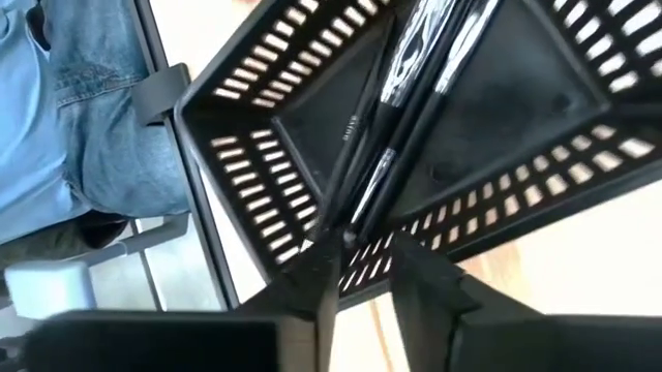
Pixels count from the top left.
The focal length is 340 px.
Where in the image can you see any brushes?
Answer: 398,135
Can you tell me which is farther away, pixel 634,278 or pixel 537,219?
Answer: pixel 634,278
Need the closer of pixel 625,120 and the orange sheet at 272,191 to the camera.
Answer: No orange sheet in this image.
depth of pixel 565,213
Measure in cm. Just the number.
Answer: 8.8
